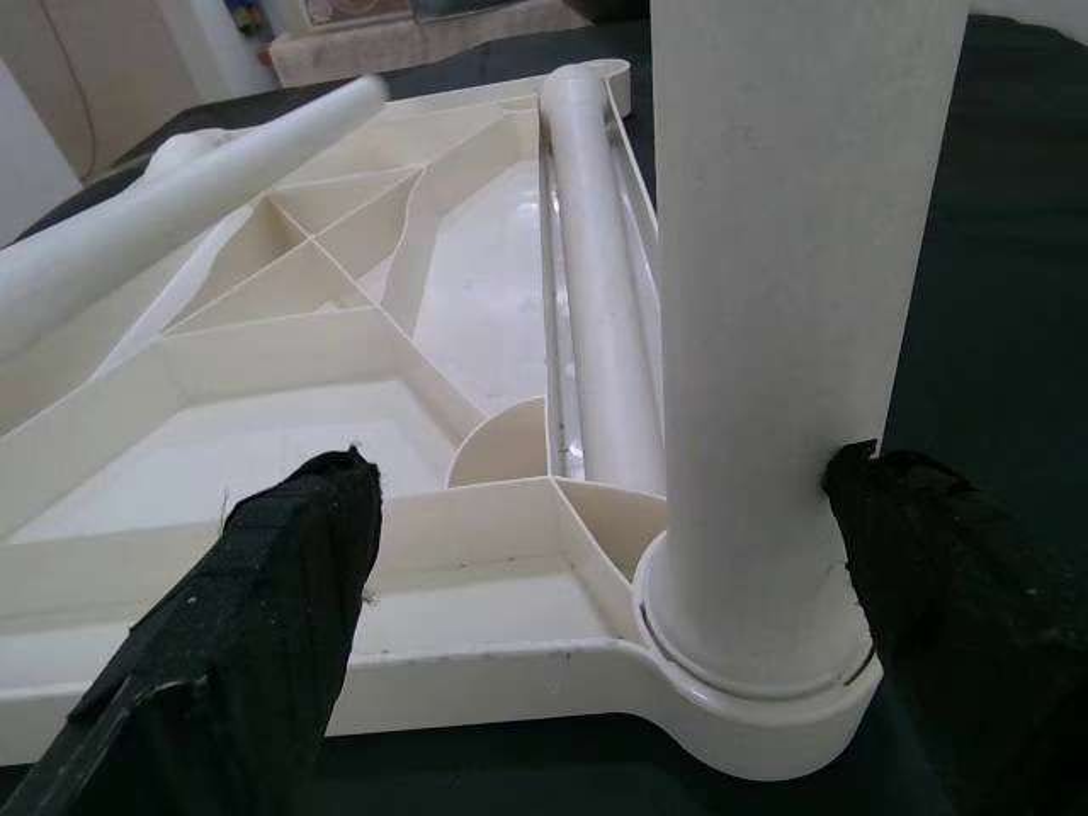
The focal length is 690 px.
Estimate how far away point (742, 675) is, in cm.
12.2
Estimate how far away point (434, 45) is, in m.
0.950
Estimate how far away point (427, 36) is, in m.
0.946
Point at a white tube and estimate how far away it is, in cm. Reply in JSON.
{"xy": [602, 322], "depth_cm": 24.6}
